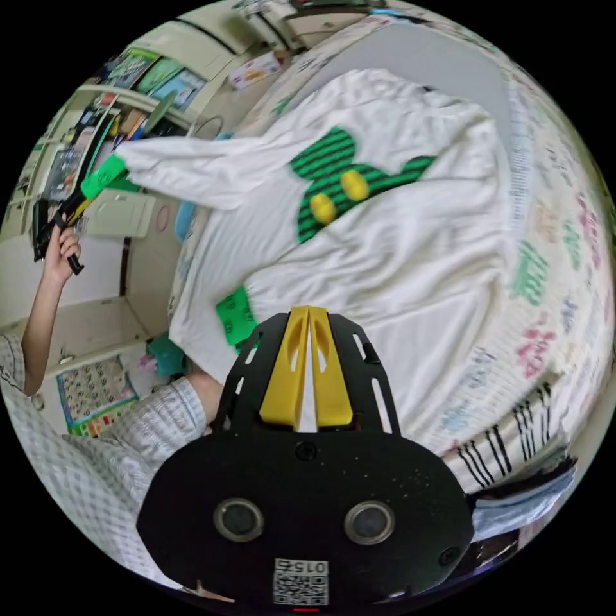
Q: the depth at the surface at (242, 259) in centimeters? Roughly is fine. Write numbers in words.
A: thirty centimetres
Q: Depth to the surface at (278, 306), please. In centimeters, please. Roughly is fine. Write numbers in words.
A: twenty-nine centimetres
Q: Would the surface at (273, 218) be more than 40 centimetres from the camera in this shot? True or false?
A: false
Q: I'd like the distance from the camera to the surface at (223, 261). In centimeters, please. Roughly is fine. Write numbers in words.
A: thirty-two centimetres
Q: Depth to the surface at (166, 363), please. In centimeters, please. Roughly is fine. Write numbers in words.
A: one hundred six centimetres
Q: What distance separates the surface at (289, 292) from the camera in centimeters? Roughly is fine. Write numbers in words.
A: twenty-eight centimetres
